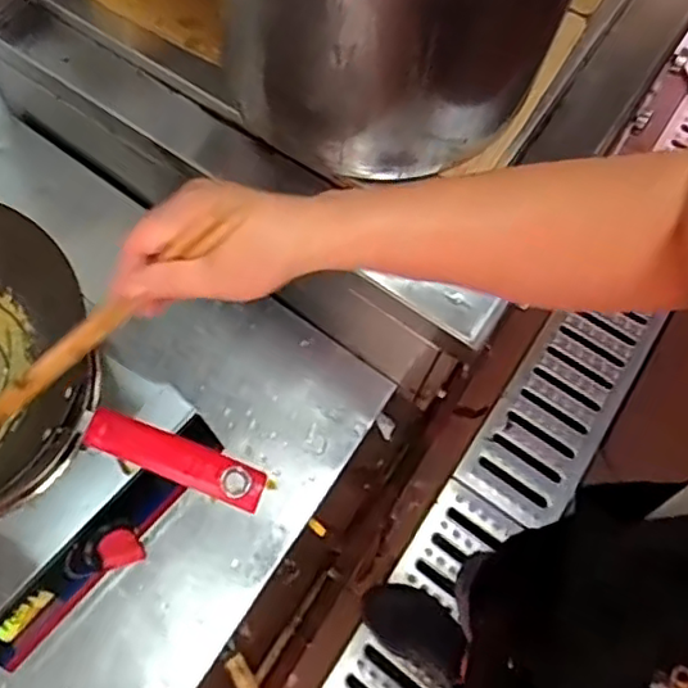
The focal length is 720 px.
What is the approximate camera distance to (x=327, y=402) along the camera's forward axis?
2.992 ft

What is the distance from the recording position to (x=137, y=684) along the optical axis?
0.798 metres

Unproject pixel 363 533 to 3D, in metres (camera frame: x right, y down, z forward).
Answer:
(0.021, 0.326, 1.392)

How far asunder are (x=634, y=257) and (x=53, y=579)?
2.004 ft

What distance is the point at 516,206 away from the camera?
445mm

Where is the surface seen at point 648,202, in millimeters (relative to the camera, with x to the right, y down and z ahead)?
(167, -84, 425)

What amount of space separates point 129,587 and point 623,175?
0.658 m

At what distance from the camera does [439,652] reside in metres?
1.413

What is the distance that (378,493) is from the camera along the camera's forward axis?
141.8cm

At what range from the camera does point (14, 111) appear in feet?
3.210

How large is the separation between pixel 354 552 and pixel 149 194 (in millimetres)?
759

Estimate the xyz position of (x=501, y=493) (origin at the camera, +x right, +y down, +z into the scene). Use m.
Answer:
(0.294, 0.277, 1.558)

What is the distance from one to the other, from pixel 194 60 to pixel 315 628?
40.06 inches

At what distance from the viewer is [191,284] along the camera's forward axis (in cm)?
42.2

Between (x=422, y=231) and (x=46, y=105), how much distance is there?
0.757 metres

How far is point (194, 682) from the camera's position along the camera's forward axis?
811 mm

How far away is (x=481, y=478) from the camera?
156.8cm
